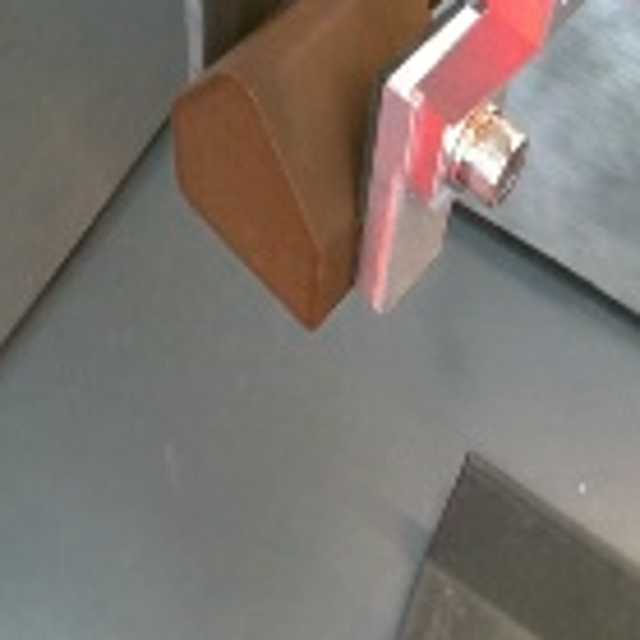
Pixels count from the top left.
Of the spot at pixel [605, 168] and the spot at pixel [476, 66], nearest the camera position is the spot at pixel [476, 66].
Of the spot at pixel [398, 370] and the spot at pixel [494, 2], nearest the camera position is the spot at pixel [494, 2].
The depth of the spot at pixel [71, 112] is 35.3 centimeters.
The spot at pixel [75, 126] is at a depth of 35.5 centimeters.
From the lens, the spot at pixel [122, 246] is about 36.9 centimeters away.
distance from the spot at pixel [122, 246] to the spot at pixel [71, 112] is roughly 5.6 centimeters
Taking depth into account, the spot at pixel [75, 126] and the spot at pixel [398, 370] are 18.6 centimeters apart.
